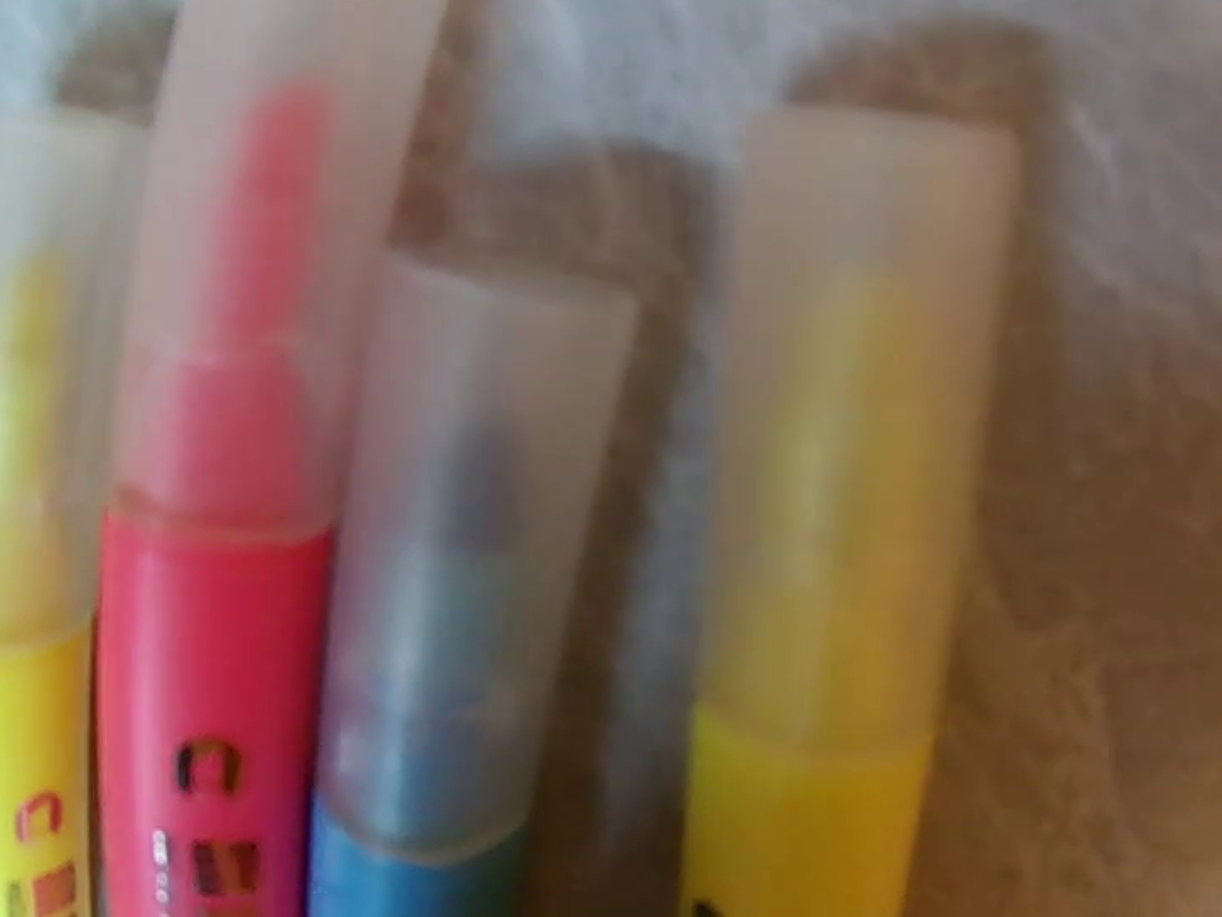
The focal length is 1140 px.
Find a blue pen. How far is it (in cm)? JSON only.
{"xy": [496, 368], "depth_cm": 6.5}
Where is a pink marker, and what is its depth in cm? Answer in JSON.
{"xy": [309, 26], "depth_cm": 5.7}
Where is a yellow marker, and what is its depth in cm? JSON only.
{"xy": [24, 295], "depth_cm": 6.4}
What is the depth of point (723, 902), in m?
0.070
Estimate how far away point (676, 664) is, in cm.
7.7
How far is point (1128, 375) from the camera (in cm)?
7.0
